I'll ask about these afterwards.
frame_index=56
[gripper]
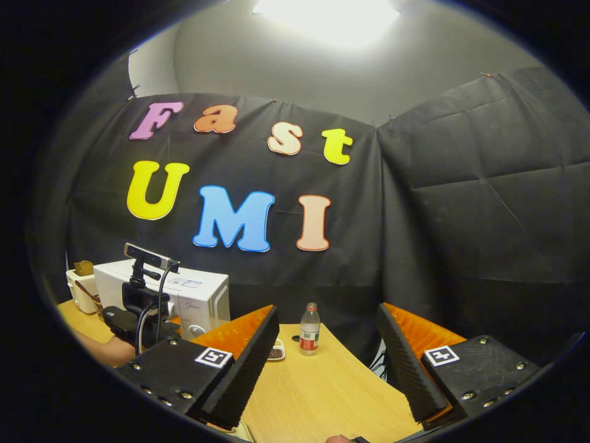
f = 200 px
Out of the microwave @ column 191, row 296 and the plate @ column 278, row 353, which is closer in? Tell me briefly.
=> That would be the microwave.
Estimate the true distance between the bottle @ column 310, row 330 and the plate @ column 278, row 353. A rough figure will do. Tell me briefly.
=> About 14 cm apart.
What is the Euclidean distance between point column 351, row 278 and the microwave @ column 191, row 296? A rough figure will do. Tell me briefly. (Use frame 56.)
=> My estimate is 74 cm.
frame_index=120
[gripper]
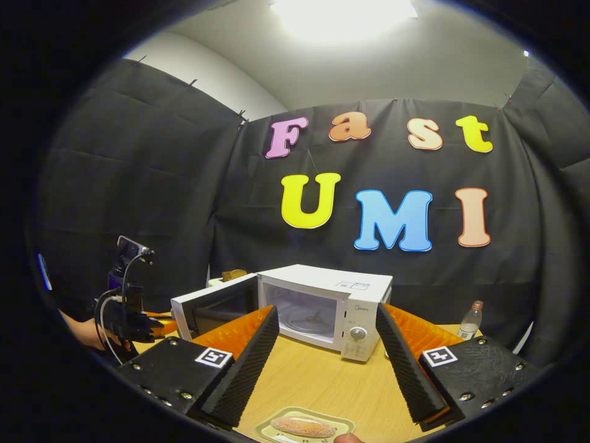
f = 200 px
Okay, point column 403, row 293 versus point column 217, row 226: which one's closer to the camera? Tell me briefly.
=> Point column 403, row 293 sits closer.
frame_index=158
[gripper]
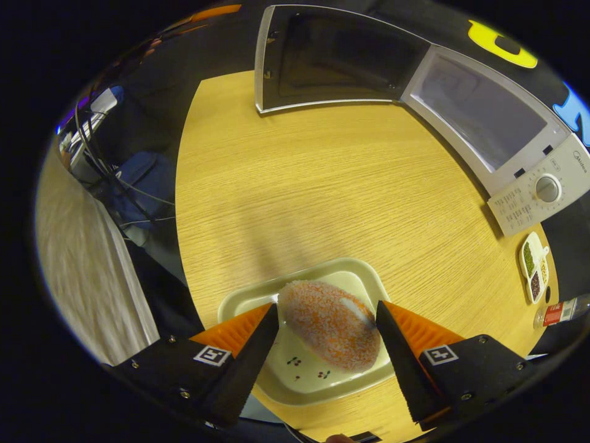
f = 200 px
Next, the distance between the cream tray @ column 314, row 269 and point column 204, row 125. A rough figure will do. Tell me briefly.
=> ~32 cm
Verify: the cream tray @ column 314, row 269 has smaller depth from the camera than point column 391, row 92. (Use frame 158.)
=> yep
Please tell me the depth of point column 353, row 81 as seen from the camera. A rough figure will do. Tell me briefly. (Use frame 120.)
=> The camera is 181 cm from point column 353, row 81.
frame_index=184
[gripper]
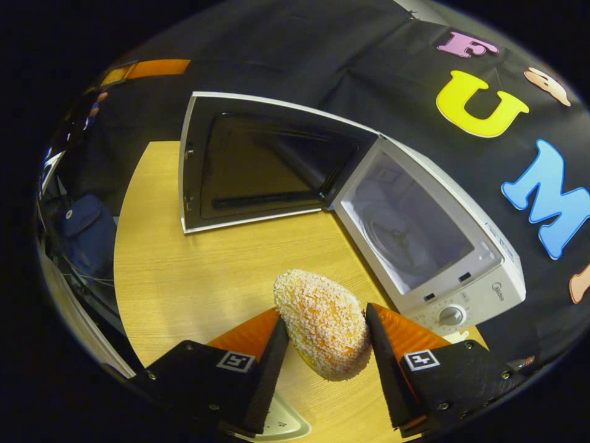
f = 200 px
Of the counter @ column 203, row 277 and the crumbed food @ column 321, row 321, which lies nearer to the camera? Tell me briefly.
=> The crumbed food, I think.
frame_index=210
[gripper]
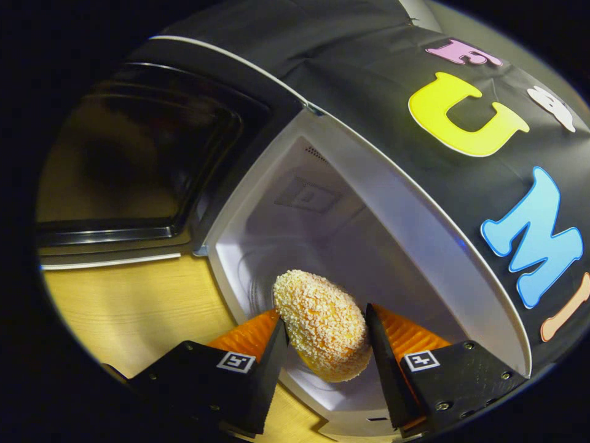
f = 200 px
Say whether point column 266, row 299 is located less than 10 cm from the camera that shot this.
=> nope
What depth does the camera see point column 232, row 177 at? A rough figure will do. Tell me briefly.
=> Around 18 cm.
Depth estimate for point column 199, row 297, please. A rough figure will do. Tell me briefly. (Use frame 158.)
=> Around 17 cm.
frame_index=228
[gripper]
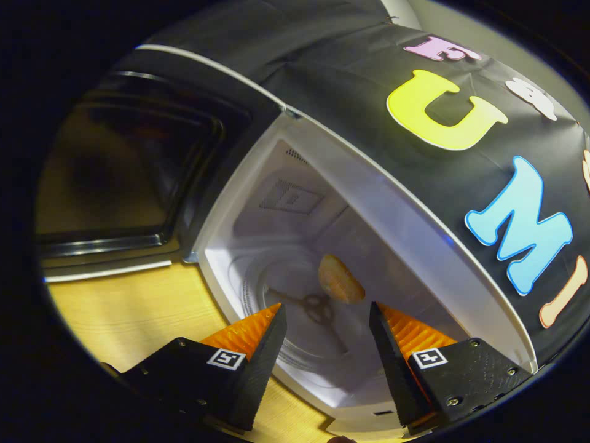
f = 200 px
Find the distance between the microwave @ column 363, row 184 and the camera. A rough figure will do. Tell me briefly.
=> 11 cm, roughly.
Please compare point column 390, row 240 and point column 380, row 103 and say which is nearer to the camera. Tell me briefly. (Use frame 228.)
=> Point column 390, row 240 is closer to the camera.
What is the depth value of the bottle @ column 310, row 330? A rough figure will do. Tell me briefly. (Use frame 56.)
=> I'd say 50 cm.
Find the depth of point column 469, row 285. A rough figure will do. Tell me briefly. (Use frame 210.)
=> I'd estimate 6 cm.
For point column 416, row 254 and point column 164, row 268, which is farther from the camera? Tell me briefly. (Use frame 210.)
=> That would be point column 164, row 268.
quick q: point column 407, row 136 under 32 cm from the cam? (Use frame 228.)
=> nope
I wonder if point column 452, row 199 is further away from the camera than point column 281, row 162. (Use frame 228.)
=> yep
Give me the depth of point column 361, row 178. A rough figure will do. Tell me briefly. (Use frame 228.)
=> That's 12 cm.
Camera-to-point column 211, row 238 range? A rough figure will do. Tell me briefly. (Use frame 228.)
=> That's 22 cm.
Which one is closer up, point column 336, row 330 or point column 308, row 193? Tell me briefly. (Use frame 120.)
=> Going with point column 336, row 330.
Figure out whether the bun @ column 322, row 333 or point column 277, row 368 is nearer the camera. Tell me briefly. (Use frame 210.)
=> Point column 277, row 368 is closer to the camera.
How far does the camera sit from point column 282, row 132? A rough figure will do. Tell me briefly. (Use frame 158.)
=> It's roughly 27 cm from the lens.
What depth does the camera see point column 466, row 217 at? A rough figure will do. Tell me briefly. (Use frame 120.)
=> Estimated at 60 cm.
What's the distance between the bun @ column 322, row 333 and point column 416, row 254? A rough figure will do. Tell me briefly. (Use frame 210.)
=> About 7 cm apart.
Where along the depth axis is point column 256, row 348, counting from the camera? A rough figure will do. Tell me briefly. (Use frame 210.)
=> I'd say 8 cm.
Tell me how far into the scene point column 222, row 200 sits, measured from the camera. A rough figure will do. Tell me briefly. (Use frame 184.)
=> I'd say 29 cm.
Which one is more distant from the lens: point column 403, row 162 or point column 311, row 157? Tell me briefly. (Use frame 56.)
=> Point column 311, row 157, I'd say.
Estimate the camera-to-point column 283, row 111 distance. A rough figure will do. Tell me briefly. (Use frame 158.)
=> Its depth is about 29 cm.
